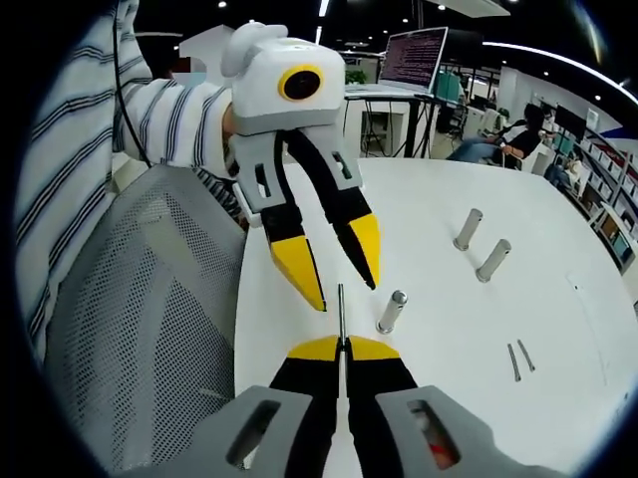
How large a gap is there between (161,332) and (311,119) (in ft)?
0.750

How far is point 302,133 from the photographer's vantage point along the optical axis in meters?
0.140

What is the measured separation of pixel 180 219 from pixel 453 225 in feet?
1.299

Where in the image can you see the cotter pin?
[341, 311]

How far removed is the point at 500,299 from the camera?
0.689ft

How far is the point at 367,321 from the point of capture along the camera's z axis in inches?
8.14

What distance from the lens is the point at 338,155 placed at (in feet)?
0.478

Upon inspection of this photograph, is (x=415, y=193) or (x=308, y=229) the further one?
(x=415, y=193)

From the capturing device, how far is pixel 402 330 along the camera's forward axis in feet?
0.648

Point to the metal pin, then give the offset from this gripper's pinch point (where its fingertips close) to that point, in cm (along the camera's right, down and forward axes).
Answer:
[392, 312], offset (4.6, -0.5, 3.9)

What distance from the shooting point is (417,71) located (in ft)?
1.407

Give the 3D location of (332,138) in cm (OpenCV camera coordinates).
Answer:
(0.0, -7.9, 14.6)

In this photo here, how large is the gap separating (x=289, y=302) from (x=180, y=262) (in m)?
0.133

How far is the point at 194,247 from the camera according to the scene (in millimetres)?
215

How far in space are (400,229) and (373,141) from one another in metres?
2.453

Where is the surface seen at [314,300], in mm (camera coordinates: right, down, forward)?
(-10, 32, 118)

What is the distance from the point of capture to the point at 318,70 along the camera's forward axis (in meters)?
0.090

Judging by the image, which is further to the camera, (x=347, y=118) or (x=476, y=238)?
(x=347, y=118)

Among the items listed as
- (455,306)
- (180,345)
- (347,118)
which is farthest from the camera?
(347,118)
